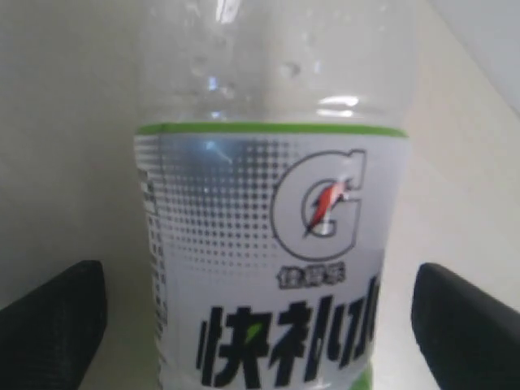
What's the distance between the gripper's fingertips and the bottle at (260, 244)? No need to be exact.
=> Something like 5 cm.
